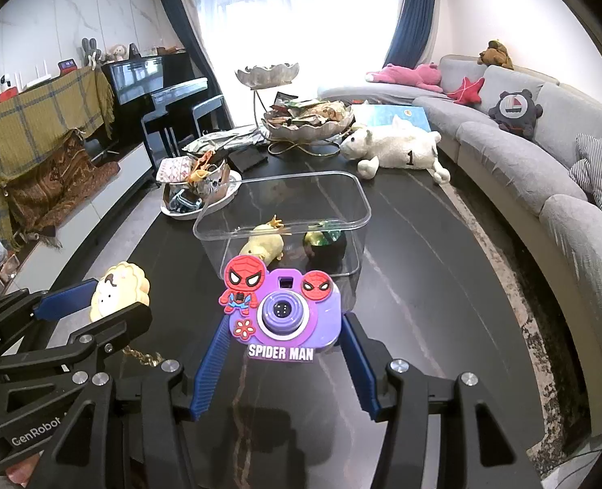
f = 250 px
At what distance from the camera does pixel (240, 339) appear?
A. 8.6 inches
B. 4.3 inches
B
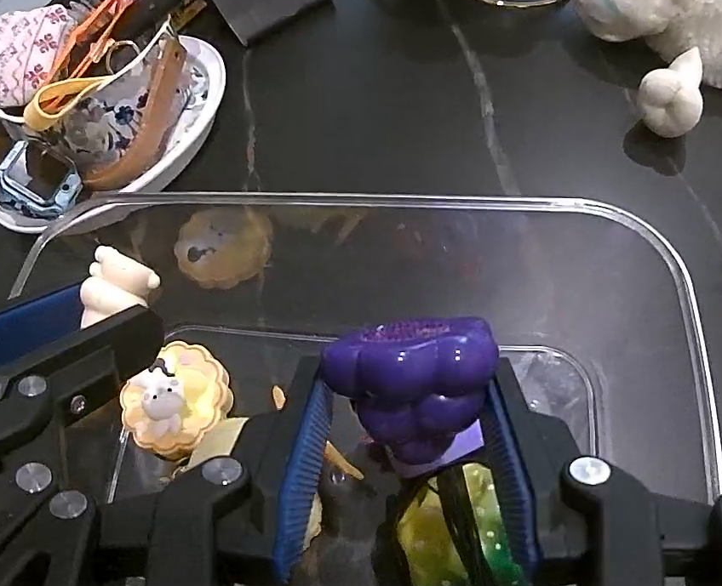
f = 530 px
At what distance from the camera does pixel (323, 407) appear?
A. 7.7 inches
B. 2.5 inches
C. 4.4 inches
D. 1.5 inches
C
